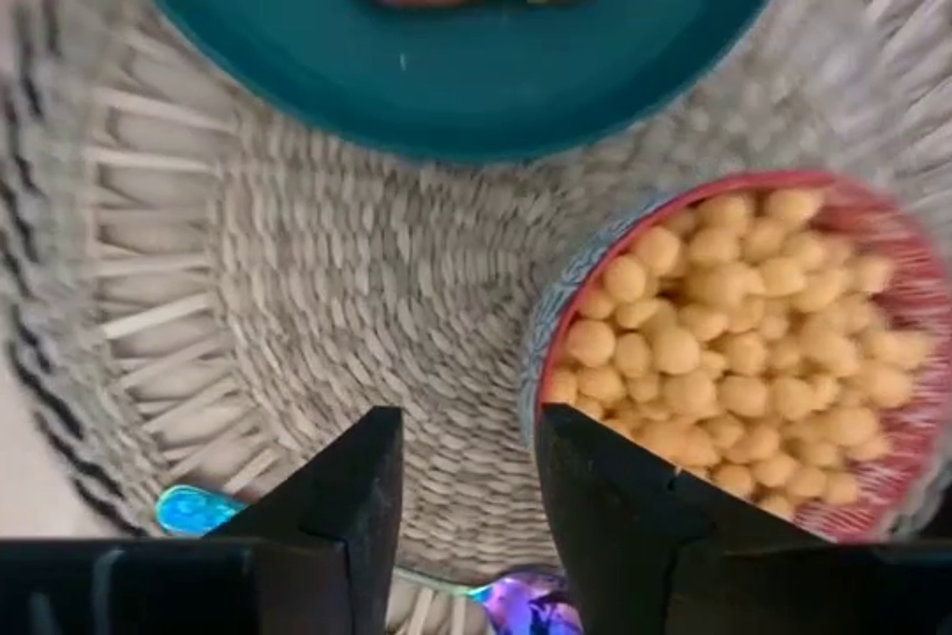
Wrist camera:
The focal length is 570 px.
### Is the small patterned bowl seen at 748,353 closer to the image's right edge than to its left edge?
yes

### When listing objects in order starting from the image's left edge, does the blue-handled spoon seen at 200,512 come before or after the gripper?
before

